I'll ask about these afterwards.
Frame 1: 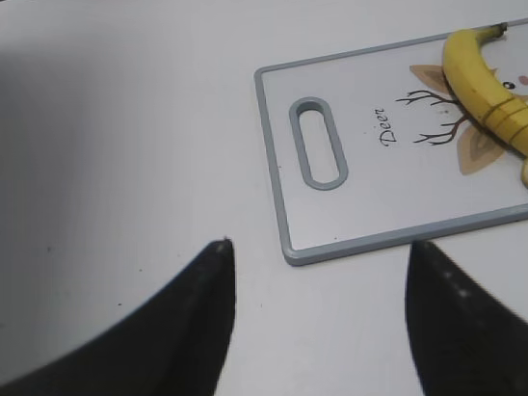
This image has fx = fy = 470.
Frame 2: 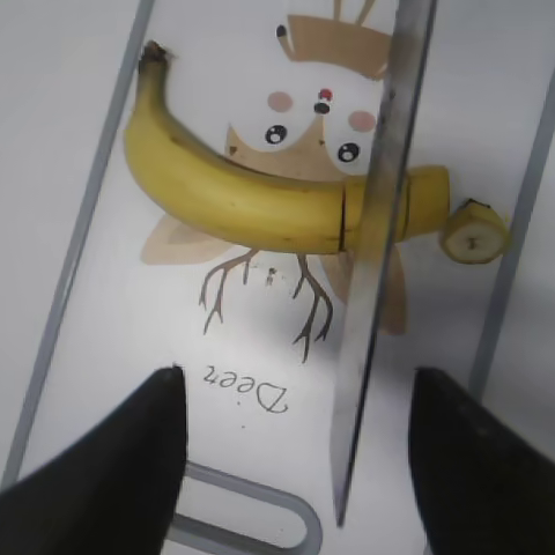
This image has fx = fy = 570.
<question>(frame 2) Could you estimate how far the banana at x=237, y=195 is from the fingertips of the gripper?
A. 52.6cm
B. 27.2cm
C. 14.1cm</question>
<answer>C</answer>
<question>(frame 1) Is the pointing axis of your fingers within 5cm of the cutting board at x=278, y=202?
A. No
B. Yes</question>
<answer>A</answer>
